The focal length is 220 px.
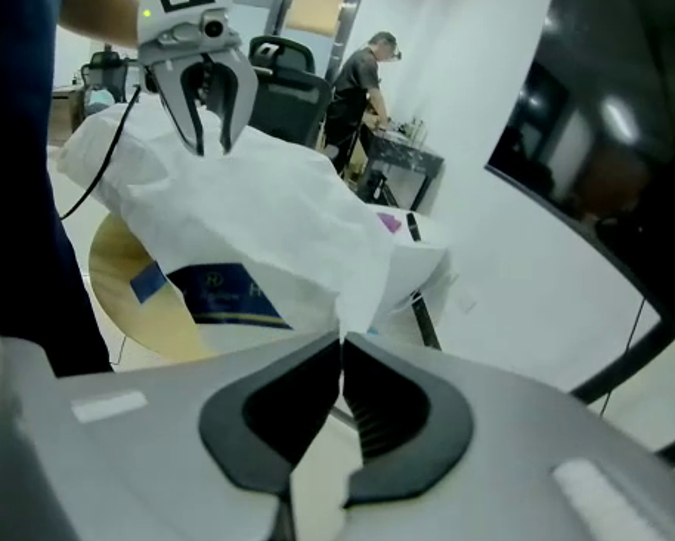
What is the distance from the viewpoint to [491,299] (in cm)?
86.3

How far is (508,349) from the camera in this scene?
2.439ft

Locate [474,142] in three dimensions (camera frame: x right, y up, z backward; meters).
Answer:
(0.783, 0.689, -0.984)

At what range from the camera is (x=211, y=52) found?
0.437 ft

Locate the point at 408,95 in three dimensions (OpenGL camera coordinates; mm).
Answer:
(715, 1713, -1708)

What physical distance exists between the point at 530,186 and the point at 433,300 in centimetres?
101.5

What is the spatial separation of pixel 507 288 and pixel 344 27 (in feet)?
9.938

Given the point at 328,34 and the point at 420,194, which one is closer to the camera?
the point at 420,194

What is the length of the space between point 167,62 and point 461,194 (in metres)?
1.326

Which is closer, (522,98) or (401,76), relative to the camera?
(522,98)

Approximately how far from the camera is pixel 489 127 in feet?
2.840

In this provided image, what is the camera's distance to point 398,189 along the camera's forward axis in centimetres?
180.7

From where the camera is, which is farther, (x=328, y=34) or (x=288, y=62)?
(x=328, y=34)

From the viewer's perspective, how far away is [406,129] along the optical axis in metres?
1.656

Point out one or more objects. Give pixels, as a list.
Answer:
- blue label [217, 290]

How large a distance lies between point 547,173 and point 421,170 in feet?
3.765

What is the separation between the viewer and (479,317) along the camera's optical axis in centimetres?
91.9

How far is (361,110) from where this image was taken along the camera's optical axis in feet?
4.560
